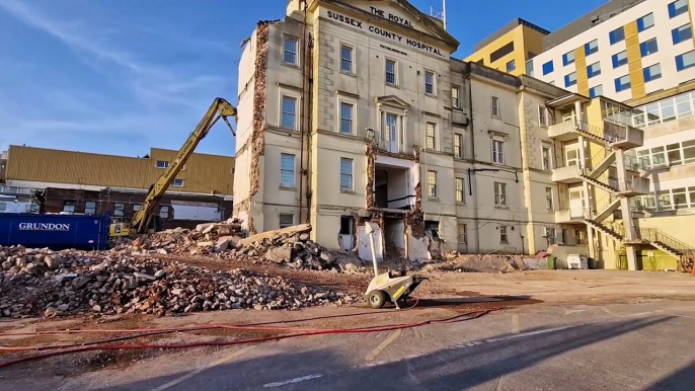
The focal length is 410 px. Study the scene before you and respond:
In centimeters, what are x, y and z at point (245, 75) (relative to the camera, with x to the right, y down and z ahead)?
(-669, -789, 2703)

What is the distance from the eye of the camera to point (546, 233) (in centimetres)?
3366

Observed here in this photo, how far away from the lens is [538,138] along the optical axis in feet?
115

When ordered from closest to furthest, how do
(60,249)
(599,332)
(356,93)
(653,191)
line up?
(599,332) → (60,249) → (356,93) → (653,191)

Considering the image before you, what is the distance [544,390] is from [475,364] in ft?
3.76

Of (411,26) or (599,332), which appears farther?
(411,26)

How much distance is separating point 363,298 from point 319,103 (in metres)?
15.0

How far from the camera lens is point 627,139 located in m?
30.4

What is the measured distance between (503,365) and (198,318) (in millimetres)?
6599

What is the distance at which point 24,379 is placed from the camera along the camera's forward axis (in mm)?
5254

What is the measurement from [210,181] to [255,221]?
103 feet

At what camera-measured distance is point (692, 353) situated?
21.9ft

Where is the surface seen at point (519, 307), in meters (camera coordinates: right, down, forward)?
(4.83, 3.15, 11.59)

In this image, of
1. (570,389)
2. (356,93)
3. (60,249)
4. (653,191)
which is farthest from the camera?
(653,191)

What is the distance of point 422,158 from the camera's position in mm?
28328

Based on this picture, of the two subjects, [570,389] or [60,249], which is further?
[60,249]

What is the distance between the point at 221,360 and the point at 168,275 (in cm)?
642

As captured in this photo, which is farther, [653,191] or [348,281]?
[653,191]

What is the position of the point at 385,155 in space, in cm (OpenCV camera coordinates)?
(247, -260, 2673)

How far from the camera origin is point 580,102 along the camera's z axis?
115ft

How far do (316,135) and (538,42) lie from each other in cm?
4844

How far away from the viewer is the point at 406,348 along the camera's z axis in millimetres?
6727

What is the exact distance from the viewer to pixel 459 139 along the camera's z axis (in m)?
31.5
